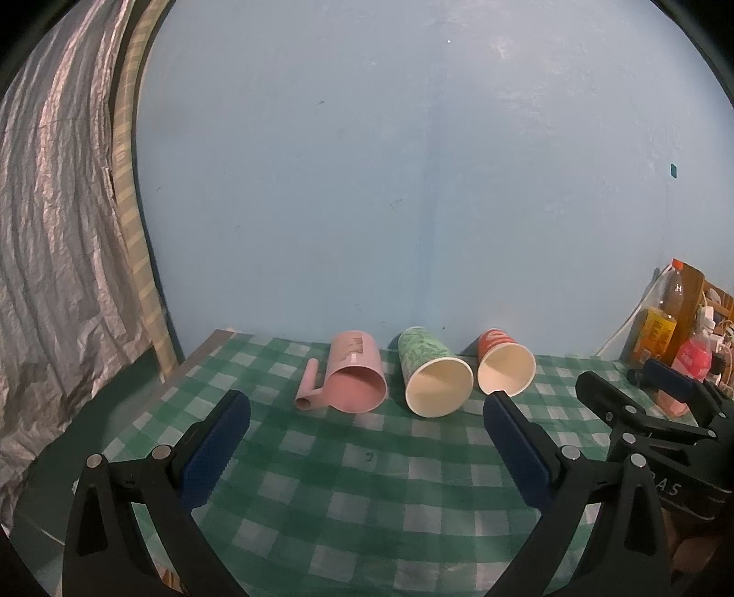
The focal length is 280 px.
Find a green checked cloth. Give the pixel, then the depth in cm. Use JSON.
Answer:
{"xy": [368, 481], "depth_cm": 23.9}

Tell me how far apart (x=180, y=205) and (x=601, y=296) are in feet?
2.630

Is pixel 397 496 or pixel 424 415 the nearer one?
pixel 397 496

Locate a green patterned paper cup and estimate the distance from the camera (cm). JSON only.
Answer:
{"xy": [434, 379], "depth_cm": 36.9}

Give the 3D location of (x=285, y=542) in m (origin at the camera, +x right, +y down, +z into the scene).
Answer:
(-0.067, 0.194, 0.168)

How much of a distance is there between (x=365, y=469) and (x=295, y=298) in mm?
291

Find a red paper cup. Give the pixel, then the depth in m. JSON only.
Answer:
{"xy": [505, 364], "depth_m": 0.399}

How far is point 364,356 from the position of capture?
32.5cm

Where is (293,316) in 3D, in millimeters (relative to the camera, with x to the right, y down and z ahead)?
(-121, 12, 465)

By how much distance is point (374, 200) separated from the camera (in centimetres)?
38.4

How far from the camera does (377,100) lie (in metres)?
0.320

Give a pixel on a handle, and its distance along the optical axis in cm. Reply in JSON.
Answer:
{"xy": [308, 383], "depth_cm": 35.0}

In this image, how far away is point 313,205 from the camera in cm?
39.2

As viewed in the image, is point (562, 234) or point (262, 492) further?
point (562, 234)

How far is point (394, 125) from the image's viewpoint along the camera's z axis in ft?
1.099

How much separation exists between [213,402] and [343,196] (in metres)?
0.334

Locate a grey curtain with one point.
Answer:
(50, 276)

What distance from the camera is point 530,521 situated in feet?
0.594

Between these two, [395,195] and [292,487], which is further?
[395,195]

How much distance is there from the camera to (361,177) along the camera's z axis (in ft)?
1.216

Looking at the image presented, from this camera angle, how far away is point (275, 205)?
1.293 feet

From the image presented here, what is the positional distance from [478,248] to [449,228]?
0.056 metres
